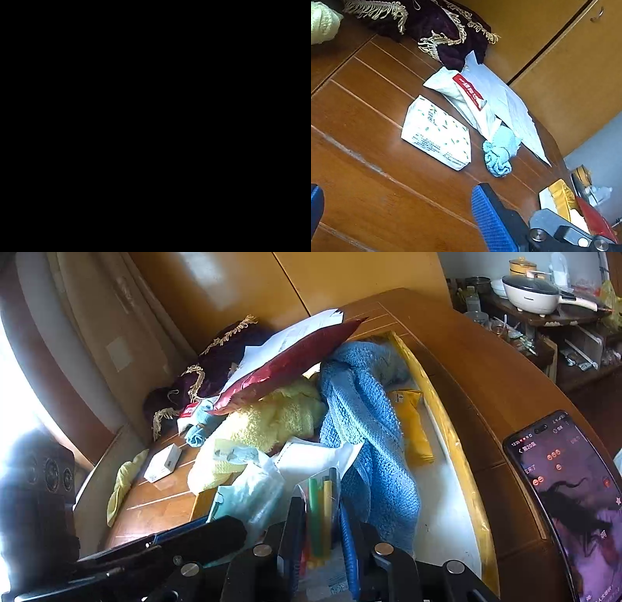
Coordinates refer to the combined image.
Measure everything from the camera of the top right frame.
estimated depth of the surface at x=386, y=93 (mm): 247
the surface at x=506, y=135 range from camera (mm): 327
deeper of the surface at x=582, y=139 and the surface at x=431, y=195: surface at x=582, y=139
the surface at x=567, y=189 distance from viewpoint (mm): 390
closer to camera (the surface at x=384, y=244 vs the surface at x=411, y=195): surface at x=384, y=244
